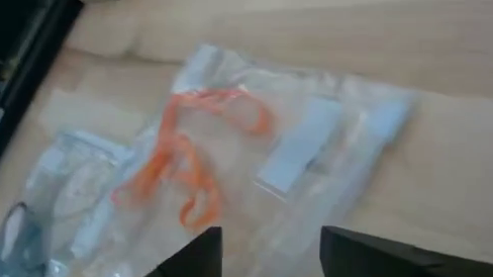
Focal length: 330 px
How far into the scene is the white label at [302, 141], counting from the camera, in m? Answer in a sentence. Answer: The white label at [302, 141] appears at a camera distance of 0.153 m.
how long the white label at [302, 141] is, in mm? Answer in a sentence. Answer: The length of the white label at [302, 141] is about 49 mm.
